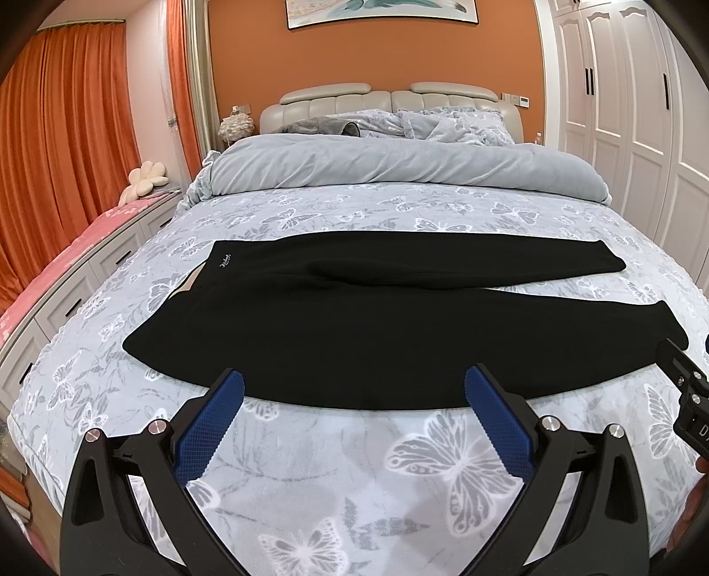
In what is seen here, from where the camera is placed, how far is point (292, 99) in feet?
5.153

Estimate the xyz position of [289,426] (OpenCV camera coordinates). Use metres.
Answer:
(-0.062, 0.135, 0.238)

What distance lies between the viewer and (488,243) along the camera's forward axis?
0.461 m

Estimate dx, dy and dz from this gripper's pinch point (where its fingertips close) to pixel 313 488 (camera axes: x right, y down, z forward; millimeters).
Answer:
(-33, 136, 56)

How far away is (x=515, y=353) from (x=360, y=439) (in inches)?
7.75

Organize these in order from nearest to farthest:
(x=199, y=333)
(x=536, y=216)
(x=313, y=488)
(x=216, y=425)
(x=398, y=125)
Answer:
(x=216, y=425)
(x=313, y=488)
(x=199, y=333)
(x=536, y=216)
(x=398, y=125)

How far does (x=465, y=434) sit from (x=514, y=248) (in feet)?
1.219

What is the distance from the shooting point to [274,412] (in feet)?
0.828

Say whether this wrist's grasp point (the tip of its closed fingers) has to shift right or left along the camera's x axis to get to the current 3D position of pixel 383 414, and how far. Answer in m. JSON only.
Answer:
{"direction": "right", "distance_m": 0.030}

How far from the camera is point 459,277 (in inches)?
15.03

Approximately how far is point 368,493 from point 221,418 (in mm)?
166

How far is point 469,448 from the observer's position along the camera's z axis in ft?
0.662

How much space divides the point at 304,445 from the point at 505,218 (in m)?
0.661

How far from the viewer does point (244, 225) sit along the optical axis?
0.684m

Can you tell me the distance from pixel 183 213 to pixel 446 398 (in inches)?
47.25

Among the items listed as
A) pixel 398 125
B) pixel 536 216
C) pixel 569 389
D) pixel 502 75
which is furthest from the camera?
pixel 502 75

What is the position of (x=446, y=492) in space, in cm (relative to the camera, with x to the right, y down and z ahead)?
(7.8, 17.1, 17.1)

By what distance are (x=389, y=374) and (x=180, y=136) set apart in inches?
84.67

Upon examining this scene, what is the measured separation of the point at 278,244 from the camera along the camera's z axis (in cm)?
50.3

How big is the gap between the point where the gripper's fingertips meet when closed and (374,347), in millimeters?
176

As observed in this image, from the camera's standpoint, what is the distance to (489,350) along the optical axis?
0.281 m

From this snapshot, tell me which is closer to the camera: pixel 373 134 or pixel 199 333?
pixel 199 333

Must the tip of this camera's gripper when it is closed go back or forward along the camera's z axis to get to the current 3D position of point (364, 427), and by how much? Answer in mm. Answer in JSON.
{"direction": "forward", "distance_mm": 104}

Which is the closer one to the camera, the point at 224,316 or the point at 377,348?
the point at 377,348

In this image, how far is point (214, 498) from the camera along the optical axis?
16.9cm

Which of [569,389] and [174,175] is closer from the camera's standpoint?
[569,389]

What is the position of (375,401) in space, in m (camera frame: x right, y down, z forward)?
(0.022, 0.110, 0.250)
